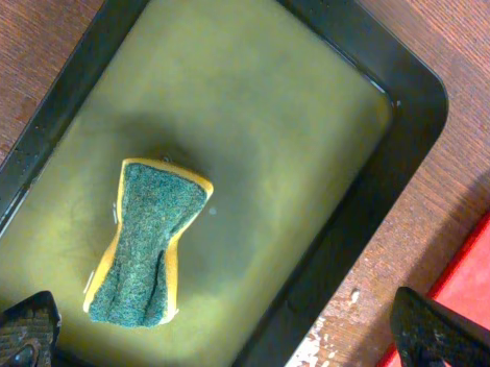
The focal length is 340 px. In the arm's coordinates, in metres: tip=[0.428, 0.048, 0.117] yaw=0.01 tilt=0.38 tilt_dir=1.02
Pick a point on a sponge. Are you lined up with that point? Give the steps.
Sponge: at (165, 193)
Going straight down, the gripper lands at: (189, 225)
Gap right in the image ≈ -0.013 m
Gap up in the image ≈ 0.019 m
Image right, in the arm's axes = (cos(yaw), sin(yaw)) = (cos(0.01), sin(0.01)) = (1.000, 0.010)
Image up, in the arm's axes = (-sin(yaw), cos(yaw)) = (-0.010, 1.000)
Move = gap right · image right + gap up · image up = -0.013 · (1.000, 0.010) + 0.019 · (-0.010, 1.000) = (-0.013, 0.019) m
New position = tip + move = (0.428, 0.048) + (-0.013, 0.019) = (0.415, 0.067) m
Length of the move = √((-0.013)² + 0.019²) = 0.023 m
Lined up (within 0.02 m)? 0.023 ≥ 0.02, so no
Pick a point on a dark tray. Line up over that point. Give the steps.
Dark tray: at (338, 20)
Going straight down, the gripper lands at: (189, 225)
Gap right in the image ≈ 0.089 m
Gap up in the image ≈ 0.119 m
Image right, in the arm's axes = (cos(yaw), sin(yaw)) = (cos(0.01), sin(0.01)) = (1.000, 0.010)
Image up, in the arm's axes = (-sin(yaw), cos(yaw)) = (-0.010, 1.000)
Move = gap right · image right + gap up · image up = 0.089 · (1.000, 0.010) + 0.119 · (-0.010, 1.000) = (0.088, 0.120) m
New position = tip + move = (0.428, 0.048) + (0.088, 0.120) = (0.516, 0.168) m
Length of the move = √(0.088² + 0.120²) = 0.149 m
Lined up before moving (within 0.02 m)? 0.149 ≥ 0.02, so no
